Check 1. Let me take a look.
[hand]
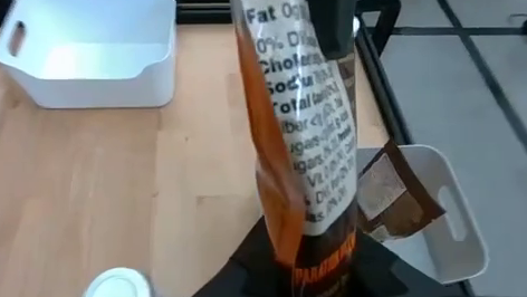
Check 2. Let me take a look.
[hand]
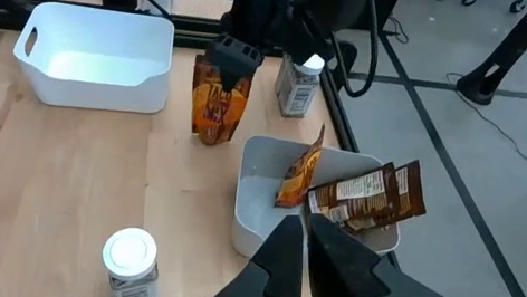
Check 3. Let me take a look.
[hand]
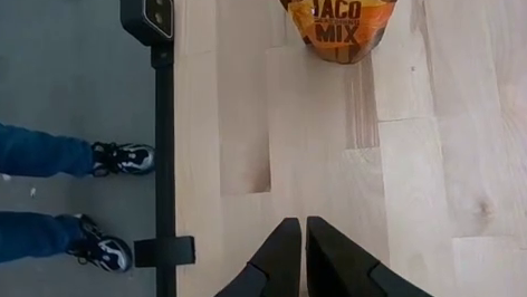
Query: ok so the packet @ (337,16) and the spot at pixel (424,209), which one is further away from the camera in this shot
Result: spot at pixel (424,209)
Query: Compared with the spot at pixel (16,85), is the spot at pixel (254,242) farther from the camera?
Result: no
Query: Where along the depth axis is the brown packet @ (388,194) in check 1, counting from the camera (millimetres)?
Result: 333
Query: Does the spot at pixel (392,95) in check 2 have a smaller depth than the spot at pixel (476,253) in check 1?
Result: no
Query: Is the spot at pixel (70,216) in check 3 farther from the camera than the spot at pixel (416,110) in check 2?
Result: no
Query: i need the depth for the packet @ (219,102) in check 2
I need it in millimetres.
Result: 497
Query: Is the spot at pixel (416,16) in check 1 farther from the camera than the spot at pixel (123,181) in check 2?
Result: yes
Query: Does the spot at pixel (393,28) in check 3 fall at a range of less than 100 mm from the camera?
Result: no
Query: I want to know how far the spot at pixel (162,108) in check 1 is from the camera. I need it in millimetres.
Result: 480
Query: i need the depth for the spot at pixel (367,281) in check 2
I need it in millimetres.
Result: 65
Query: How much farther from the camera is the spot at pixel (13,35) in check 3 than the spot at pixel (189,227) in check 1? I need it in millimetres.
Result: 1050
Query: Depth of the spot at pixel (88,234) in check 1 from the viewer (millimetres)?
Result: 376
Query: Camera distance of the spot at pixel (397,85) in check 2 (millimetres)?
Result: 2220
